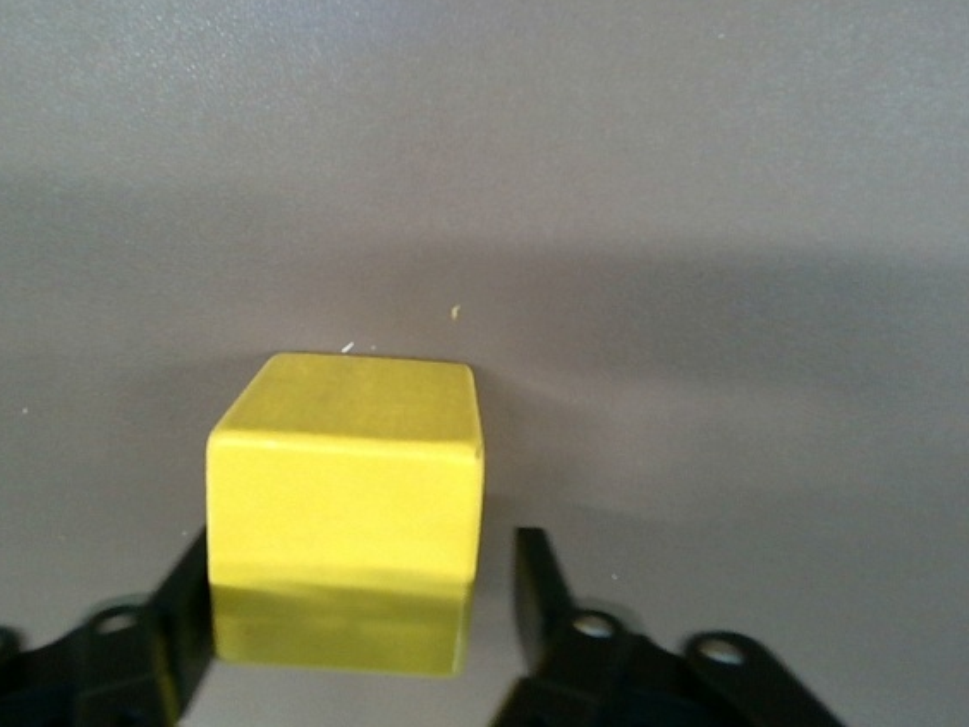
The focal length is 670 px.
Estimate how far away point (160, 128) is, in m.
0.15
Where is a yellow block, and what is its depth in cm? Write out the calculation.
Position in the image: (344, 461)
Endpoints: (208, 504), (478, 520)
Size in pixels = sqrt((478 - 208)^2 + (520 - 504)^2) = 270 px
True size ≈ 4.6 cm
Distance = focal length * true size / size in pixels = 670 * 4.6 / 270 = 11.4 cm
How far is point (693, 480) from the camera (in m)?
0.16
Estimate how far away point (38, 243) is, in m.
0.16
